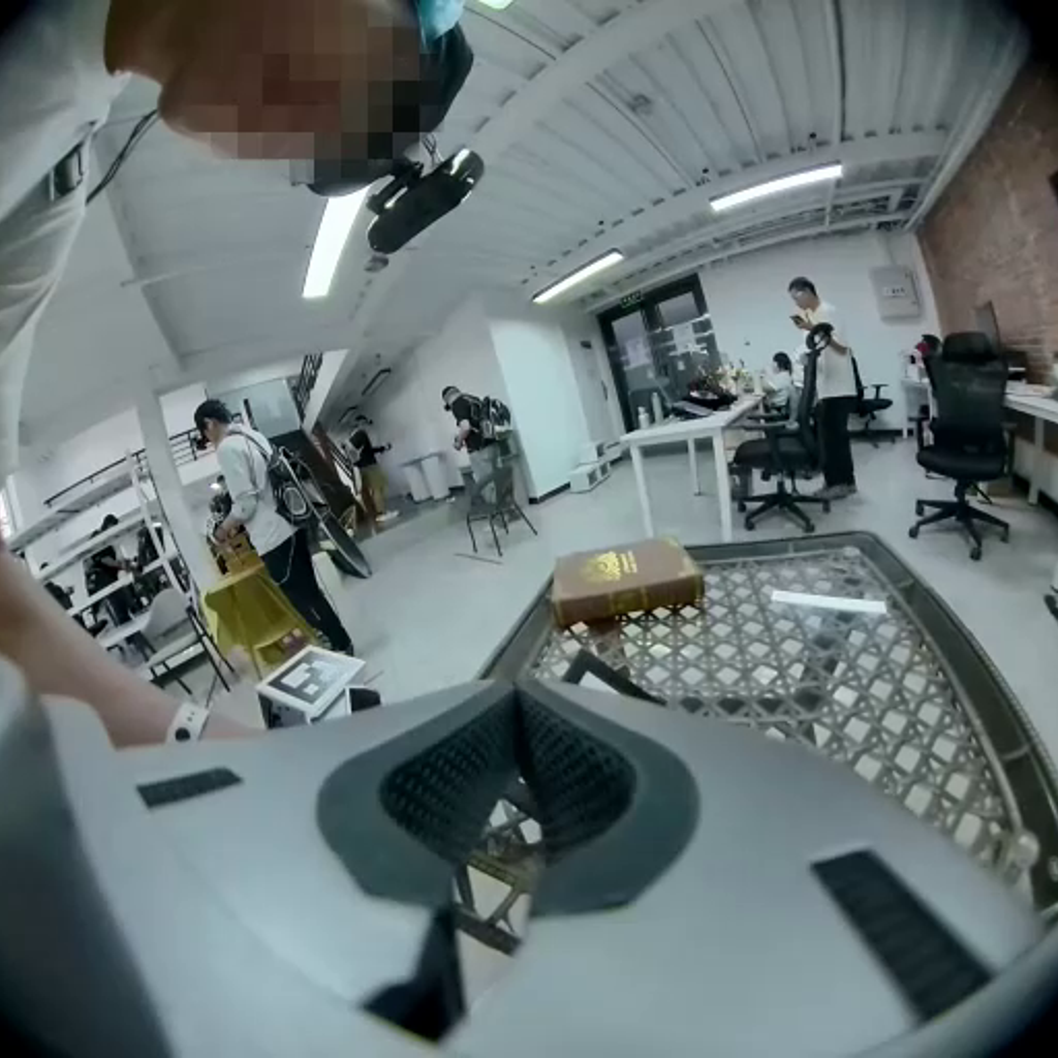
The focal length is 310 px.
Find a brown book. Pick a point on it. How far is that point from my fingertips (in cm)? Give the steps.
Where the fingertips would meet: pixel (494, 672), depth ≈ 10.7 cm
Brown book: pixel (627, 583), depth ≈ 43.4 cm
Forward = object depth - fingertip depth = 43.4 - 10.7 = 32.7 cm
Right of the fingertips ≈ 17.2 cm
Down from the fingertips ≈ 3.1 cm
Distance = √(forward² + right² + down²) = √(32.7² + 17.2² + 3.1²) = 37.1 cm
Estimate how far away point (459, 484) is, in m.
5.026
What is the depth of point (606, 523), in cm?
266.7
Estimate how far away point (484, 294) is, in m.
3.284
